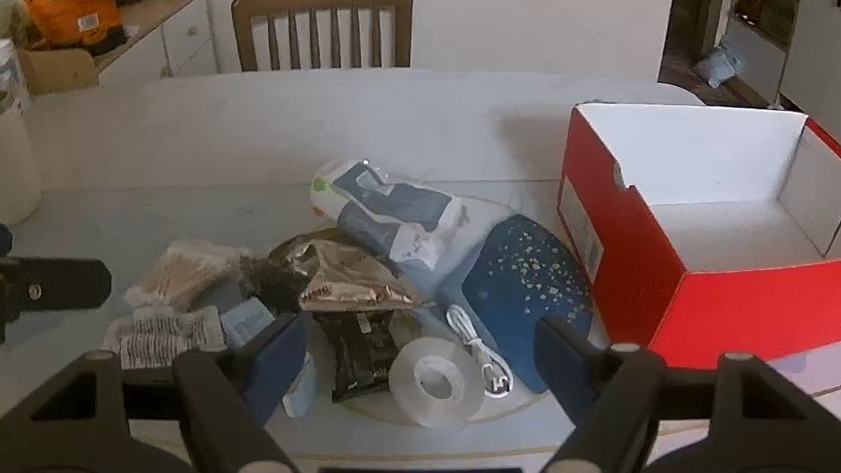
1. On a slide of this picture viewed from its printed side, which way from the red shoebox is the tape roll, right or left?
left
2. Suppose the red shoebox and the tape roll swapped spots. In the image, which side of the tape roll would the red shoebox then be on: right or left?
left
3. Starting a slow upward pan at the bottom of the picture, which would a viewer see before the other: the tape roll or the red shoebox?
the tape roll
